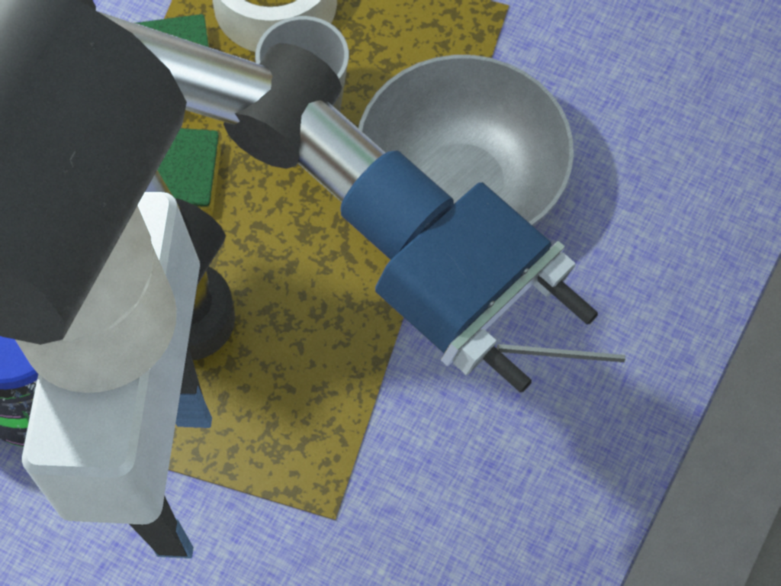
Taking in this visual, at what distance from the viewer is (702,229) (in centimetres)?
132.3

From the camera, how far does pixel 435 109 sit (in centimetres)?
134.5

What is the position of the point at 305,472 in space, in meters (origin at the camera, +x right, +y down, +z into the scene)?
(-0.061, 0.129, 1.235)

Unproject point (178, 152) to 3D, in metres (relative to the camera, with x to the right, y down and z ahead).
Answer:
(-0.162, -0.108, 1.317)

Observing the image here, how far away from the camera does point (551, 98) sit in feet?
4.282

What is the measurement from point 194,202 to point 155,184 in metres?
0.192

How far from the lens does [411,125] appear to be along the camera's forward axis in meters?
1.341

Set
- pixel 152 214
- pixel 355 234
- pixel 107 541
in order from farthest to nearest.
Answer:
pixel 355 234 → pixel 107 541 → pixel 152 214

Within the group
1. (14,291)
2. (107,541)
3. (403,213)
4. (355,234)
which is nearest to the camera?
(14,291)

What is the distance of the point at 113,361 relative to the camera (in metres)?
0.668

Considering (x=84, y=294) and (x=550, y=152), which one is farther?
(x=550, y=152)

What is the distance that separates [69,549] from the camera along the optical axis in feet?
3.978

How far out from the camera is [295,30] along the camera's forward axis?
129.3 cm

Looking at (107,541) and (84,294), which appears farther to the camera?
(107,541)

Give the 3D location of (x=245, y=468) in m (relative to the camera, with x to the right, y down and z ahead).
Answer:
(-0.104, 0.126, 1.236)

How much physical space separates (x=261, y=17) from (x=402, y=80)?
0.408 feet

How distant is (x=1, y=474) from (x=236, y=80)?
15.15 inches

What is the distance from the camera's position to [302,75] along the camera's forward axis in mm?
1033

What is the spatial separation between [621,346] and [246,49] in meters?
0.387

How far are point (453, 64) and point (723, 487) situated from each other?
3.071 feet

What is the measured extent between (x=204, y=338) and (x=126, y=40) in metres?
0.675

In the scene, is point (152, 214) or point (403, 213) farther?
point (403, 213)

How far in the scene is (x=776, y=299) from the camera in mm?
2196
